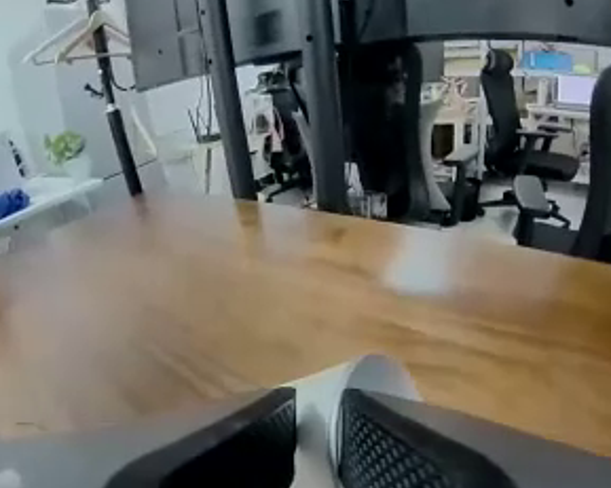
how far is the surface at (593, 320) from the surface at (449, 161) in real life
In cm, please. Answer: approximately 91.0 cm
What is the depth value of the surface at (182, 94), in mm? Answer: approximately 1697 mm
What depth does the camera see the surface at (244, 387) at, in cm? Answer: approximately 21.1 cm
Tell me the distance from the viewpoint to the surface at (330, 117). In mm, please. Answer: approximately 441 mm
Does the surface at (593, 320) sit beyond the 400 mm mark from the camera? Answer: no
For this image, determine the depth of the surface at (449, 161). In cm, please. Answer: approximately 100.3 cm
